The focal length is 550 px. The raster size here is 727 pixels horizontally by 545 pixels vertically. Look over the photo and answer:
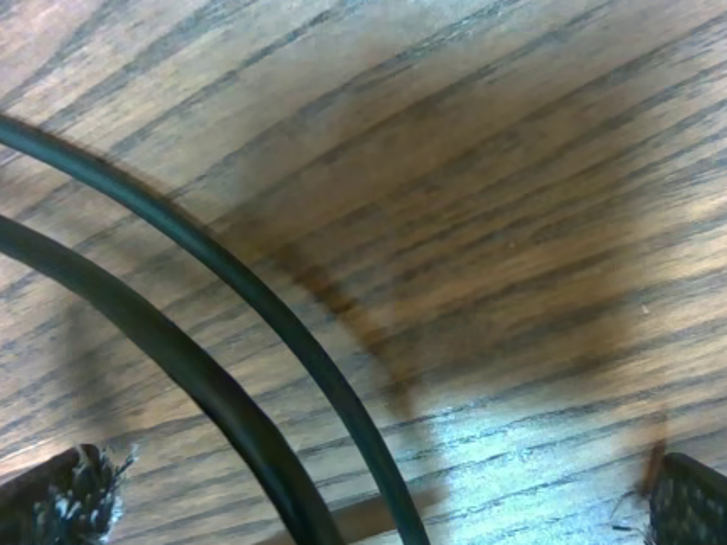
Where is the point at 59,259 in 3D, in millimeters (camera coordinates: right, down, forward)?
(-51, -2, 95)

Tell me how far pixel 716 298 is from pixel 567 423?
0.032 m

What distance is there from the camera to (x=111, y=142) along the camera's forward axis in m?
0.089

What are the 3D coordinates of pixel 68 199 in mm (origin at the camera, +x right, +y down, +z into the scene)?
(-49, -12, 93)

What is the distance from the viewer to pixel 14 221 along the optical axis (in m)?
0.095

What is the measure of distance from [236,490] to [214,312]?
0.037 metres

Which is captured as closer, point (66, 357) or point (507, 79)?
point (507, 79)

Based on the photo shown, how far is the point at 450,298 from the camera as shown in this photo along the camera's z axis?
0.091m

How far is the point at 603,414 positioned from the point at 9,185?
0.356 feet

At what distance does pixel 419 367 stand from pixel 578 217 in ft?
0.119

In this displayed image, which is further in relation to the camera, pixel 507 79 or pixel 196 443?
pixel 196 443

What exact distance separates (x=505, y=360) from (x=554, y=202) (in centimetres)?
2.8

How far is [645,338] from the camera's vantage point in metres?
0.089

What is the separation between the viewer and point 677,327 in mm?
87

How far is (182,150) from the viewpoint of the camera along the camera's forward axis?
88 millimetres

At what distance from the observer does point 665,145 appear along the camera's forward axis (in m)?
0.080

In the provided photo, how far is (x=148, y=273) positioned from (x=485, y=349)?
0.059m

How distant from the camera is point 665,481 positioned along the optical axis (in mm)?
90

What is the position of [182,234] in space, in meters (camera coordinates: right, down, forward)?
(-0.030, -0.006, 0.091)

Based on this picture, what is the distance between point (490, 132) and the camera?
0.082 meters
